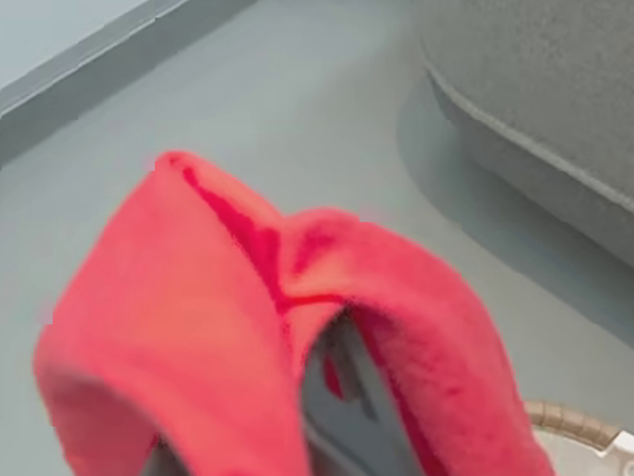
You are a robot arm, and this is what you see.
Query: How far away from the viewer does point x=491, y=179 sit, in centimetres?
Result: Roughly 58.2 centimetres.
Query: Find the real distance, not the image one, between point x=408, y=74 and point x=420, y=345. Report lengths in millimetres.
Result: They're about 577 millimetres apart.
